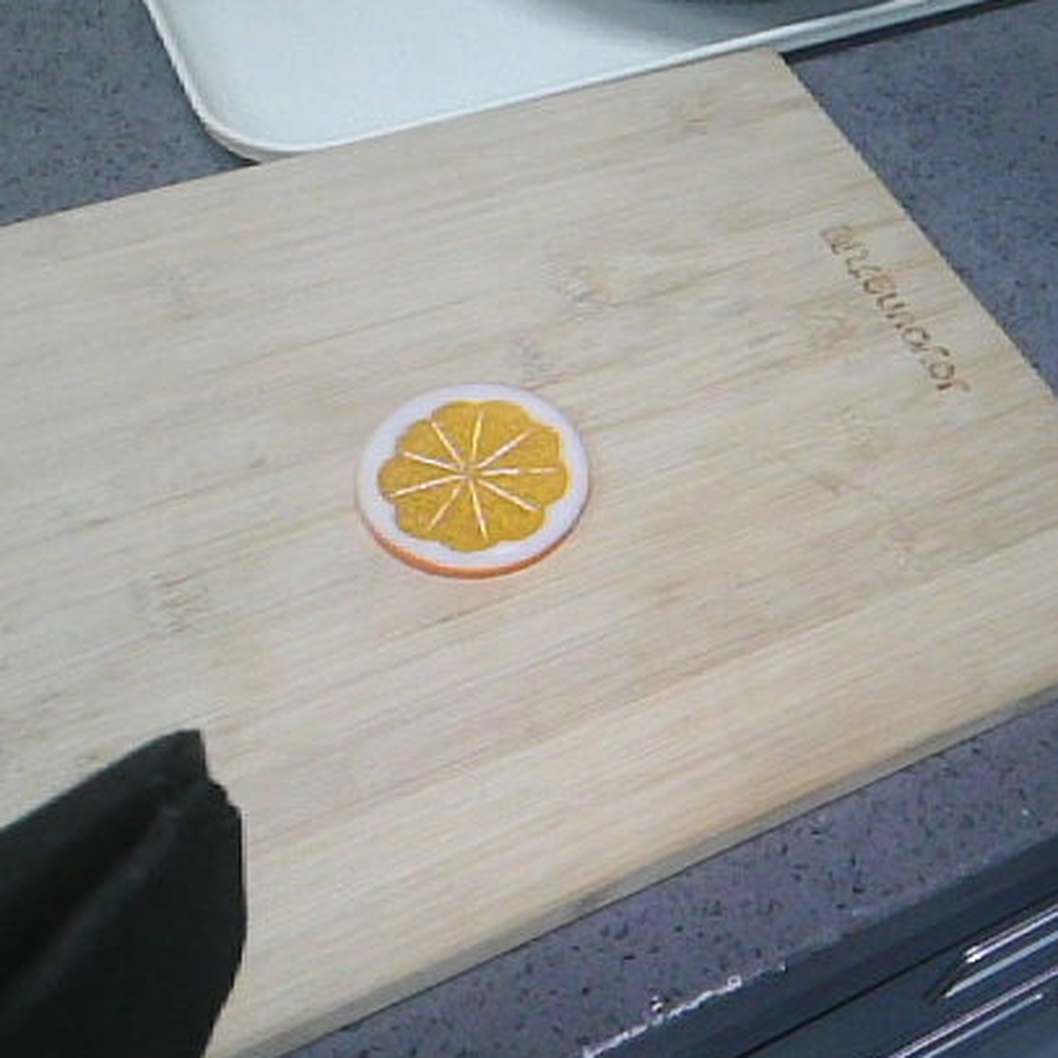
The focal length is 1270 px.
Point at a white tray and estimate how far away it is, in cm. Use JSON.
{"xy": [284, 68], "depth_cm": 41.9}
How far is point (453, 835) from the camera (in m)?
0.269
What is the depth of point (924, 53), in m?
0.447
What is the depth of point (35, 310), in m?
0.336
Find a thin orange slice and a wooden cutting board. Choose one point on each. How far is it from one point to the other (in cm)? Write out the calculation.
Thin orange slice: at (474, 469), depth ≈ 31.7 cm
Wooden cutting board: at (856, 547), depth ≈ 31.8 cm
Offset in the image plane ≈ 9.7 cm
Depth offset = 31.8 - 31.7 = 0.1 cm
Total distance = sqrt(offset in the image plane^2 + depth offset^2) = sqrt(9.7^2 + 0.1^2) = 9.7 cm
